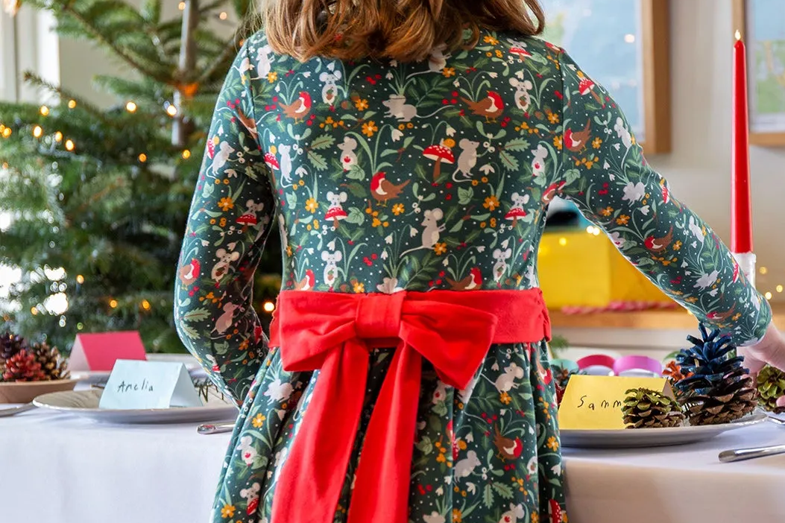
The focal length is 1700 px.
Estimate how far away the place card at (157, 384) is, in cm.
170.8
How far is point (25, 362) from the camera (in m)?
1.91
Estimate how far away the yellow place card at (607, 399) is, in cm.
145.0
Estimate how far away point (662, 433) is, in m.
1.40
